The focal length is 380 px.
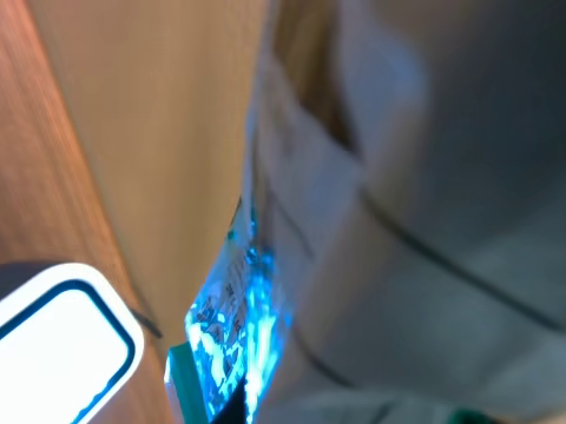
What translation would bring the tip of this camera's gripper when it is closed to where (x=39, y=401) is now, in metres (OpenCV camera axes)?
(-0.121, 0.057, 0.094)

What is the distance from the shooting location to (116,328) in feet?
0.717

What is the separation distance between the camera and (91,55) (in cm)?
27.4

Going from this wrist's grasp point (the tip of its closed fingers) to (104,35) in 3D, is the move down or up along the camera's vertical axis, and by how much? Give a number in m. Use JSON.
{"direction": "up", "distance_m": 0.154}

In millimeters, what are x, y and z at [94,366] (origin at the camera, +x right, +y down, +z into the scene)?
(-101, 84, 209)

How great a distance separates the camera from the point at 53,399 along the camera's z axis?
7.63 inches

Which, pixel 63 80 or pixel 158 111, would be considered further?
pixel 63 80

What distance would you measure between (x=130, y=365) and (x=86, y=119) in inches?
7.69

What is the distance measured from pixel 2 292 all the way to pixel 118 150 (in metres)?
0.151

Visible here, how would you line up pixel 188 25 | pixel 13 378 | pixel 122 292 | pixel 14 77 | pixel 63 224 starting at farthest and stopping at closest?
pixel 122 292 → pixel 63 224 → pixel 14 77 → pixel 188 25 → pixel 13 378

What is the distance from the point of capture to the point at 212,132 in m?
0.258

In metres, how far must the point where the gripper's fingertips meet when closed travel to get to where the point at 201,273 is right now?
0.225

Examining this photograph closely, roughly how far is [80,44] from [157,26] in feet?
0.231

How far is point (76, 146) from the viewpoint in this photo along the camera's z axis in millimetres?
299

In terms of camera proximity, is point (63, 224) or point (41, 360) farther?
point (63, 224)

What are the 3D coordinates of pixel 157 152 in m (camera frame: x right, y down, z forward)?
(-0.091, -0.043, 0.282)

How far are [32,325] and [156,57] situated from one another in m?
0.174

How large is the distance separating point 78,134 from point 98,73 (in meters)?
0.054

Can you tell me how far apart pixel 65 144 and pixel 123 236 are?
85mm

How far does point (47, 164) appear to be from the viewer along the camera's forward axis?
278mm

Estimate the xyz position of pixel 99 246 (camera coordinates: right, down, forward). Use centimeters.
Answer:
(-14.8, 2.8, 31.4)

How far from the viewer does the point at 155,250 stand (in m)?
0.316

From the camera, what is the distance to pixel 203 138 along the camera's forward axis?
262 mm

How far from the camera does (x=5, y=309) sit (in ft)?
0.570

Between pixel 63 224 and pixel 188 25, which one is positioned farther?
pixel 63 224

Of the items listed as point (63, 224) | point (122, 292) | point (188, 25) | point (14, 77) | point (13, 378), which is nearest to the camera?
point (13, 378)
